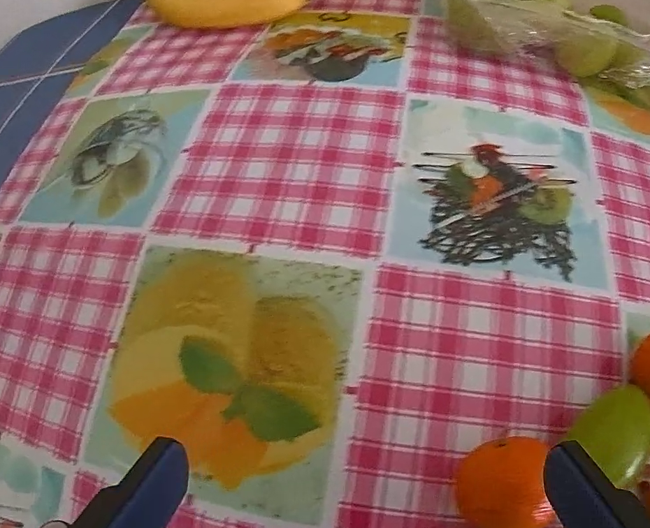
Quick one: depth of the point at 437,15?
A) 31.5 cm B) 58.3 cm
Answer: A
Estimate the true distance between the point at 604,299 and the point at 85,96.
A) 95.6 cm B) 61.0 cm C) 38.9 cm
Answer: C
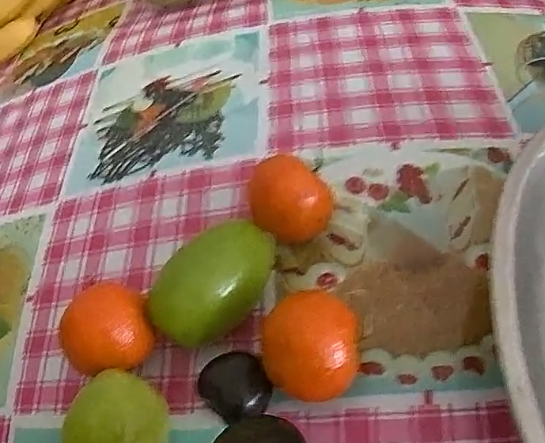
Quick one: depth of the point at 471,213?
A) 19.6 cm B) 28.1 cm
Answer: A
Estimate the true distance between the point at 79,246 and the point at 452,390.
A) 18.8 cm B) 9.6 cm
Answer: A
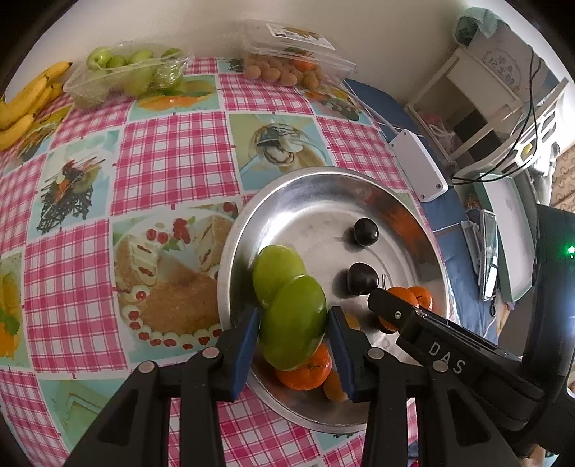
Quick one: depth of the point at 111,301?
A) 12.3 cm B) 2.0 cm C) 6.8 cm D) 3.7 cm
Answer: A
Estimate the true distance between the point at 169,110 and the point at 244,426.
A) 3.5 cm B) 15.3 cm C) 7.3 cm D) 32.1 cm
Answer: D
